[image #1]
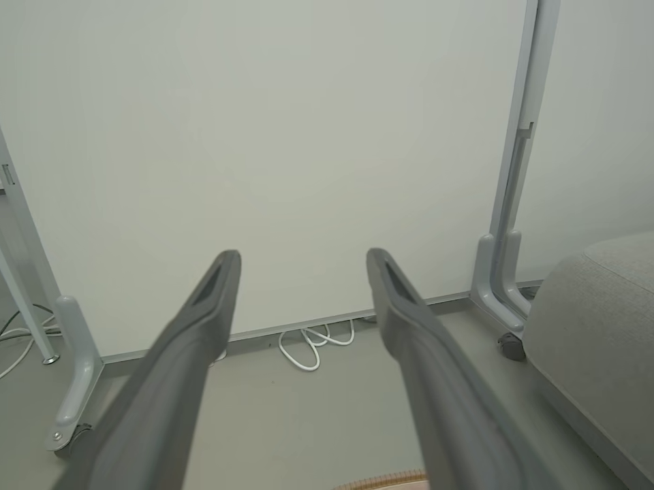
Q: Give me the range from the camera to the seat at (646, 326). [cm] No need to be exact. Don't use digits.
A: forty-three centimetres
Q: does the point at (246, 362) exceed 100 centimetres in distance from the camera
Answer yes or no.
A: no
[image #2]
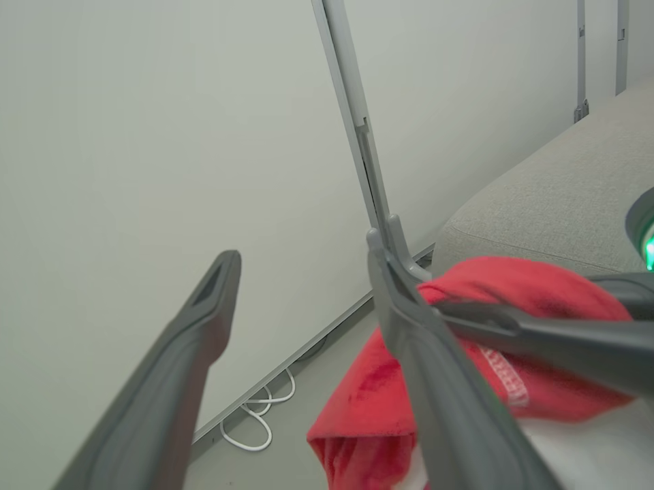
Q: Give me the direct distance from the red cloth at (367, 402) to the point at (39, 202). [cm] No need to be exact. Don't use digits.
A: fifty-five centimetres
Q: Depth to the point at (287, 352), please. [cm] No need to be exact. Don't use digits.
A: seventy-seven centimetres
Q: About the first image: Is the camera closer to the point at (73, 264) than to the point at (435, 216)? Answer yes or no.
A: yes
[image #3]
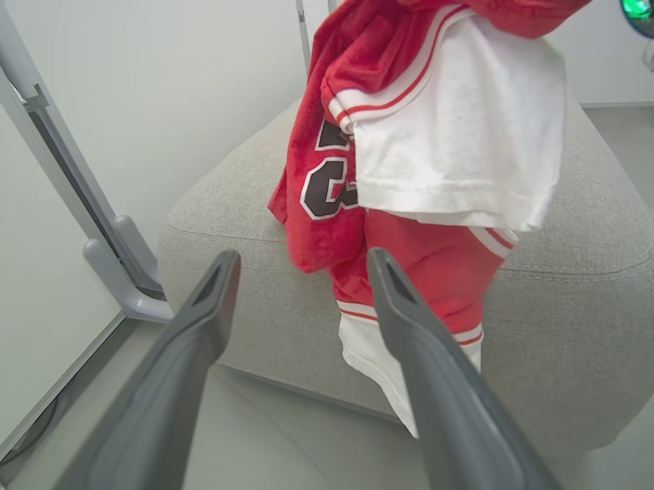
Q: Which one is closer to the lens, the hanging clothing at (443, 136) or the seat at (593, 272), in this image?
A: the hanging clothing
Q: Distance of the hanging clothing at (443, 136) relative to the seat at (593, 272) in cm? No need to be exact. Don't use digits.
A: eighteen centimetres
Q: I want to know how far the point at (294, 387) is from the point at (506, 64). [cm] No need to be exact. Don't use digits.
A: forty-five centimetres
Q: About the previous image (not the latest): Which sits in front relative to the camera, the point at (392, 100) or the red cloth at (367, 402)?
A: the red cloth at (367, 402)
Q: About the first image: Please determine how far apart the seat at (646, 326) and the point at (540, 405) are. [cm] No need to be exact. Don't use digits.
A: thirty-three centimetres
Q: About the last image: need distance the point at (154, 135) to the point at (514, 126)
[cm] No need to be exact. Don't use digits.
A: seventy-three centimetres
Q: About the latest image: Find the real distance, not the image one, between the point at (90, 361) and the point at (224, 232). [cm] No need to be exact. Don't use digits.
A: fifty-five centimetres
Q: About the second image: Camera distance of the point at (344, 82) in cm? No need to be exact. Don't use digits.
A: seventy centimetres
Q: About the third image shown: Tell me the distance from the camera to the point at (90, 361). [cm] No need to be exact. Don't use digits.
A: sixty-seven centimetres
